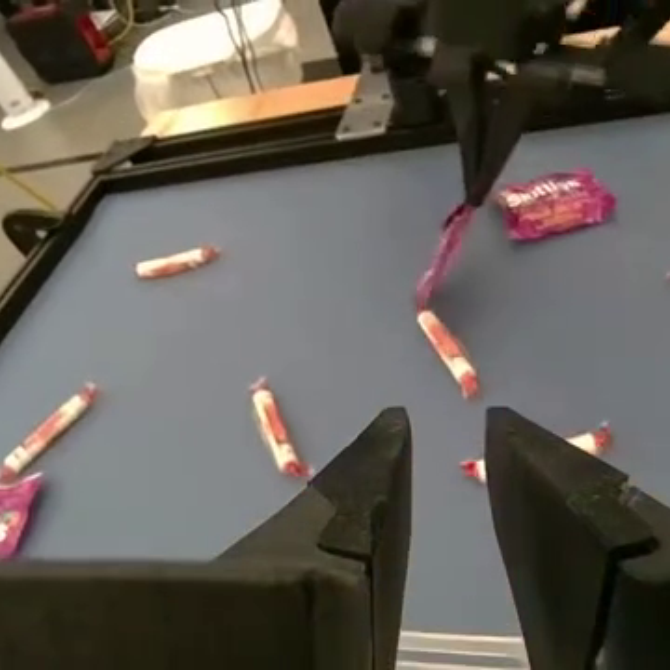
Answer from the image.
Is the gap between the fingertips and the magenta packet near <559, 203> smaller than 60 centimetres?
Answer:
Yes
